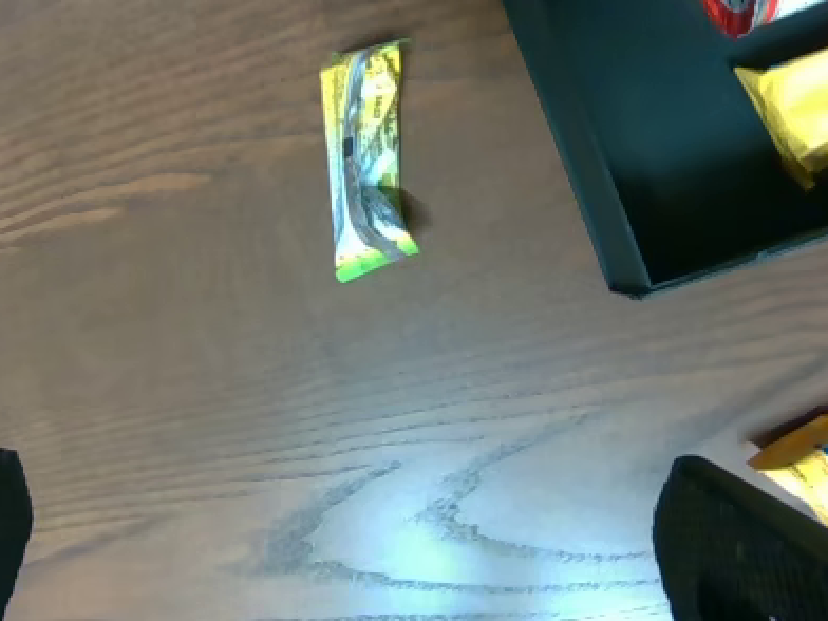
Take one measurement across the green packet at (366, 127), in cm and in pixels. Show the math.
Real span ≈ 11.1 cm
Edges: (361, 52), (376, 267)
Span in pixels = √((376 − 361)² + (267 − 52)²) = 216 px
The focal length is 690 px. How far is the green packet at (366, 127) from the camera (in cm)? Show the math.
Distance from the camera = focal length × real span / span in pixels = 690 × 11.1 / 216 = 35.5 cm
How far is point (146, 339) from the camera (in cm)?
40.7
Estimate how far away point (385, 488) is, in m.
0.370
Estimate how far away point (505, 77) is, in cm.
36.3
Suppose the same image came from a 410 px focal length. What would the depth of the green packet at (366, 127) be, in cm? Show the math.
Distance from the camera = focal length × real span / span in pixels = 410 × 11.1 / 216 = 21.1 cm
